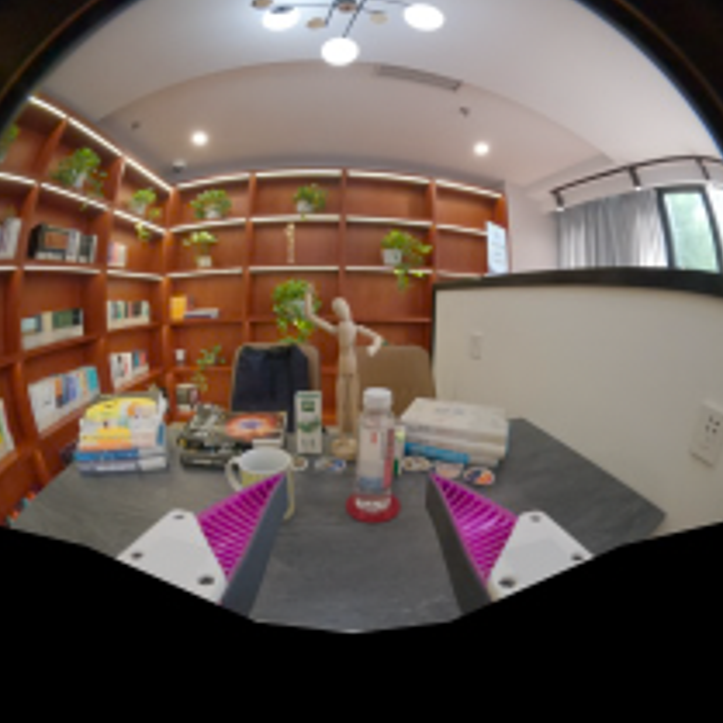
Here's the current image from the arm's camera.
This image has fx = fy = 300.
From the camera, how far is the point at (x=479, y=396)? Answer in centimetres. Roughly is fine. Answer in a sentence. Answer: That's 109 cm.
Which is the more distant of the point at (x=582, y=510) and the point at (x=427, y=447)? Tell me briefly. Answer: the point at (x=427, y=447)
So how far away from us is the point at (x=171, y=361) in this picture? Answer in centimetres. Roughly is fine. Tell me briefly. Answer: 248 cm from the camera.
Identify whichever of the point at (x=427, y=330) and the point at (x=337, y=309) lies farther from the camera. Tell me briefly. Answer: The point at (x=427, y=330), by depth.
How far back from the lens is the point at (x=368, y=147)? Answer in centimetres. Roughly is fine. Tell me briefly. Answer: 203 cm, roughly.
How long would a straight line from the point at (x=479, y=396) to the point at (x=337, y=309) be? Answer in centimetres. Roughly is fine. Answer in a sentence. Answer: They're about 75 cm apart.
